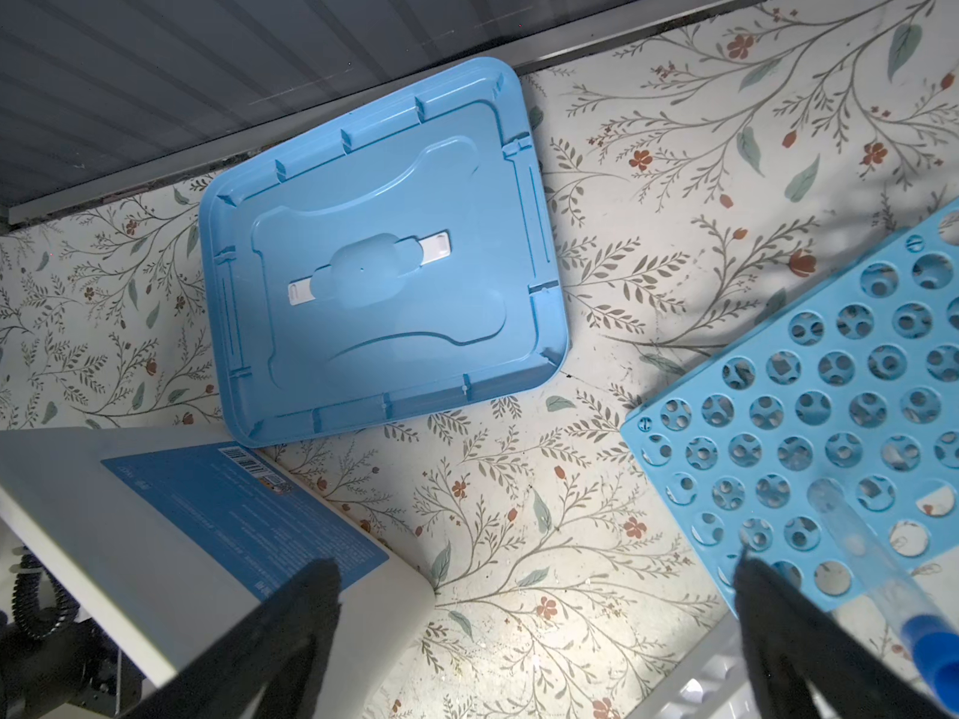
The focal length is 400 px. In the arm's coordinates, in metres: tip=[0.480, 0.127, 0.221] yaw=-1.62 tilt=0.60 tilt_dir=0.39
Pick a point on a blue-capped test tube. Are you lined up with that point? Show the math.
Blue-capped test tube: at (885, 592)
Spot straight below the gripper: (613, 445)
Gap right in the image: about 0.102 m
Gap up in the image: about -0.023 m
Image right, in the arm's axes = (cos(yaw), sin(yaw)) = (cos(-1.62), sin(-1.62)) = (-0.049, -0.999)
Image up, in the arm's axes = (-sin(yaw), cos(yaw)) = (0.999, -0.049)
Move = gap right * image right + gap up * image up = 0.102 * (-0.049, -0.999) + (-0.023) * (0.999, -0.049) = (-0.028, -0.101) m
Target = tip + move = (0.480, 0.127) + (-0.028, -0.101) = (0.452, 0.026) m
Length of the move = sqrt((-0.028)^2 + (-0.101)^2) = 0.105 m
Lined up (within 0.02 m)? 0.105 >= 0.02, so no
